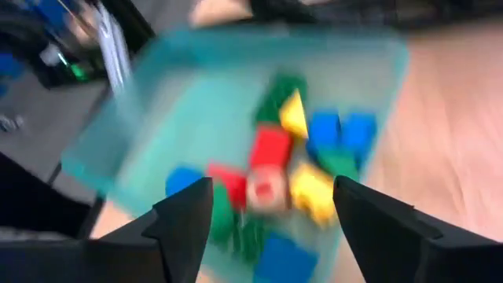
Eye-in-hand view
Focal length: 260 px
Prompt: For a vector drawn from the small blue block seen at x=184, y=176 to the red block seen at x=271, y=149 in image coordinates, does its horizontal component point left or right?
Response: Right.

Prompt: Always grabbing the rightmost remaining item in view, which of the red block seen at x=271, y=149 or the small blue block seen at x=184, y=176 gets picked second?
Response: The small blue block.

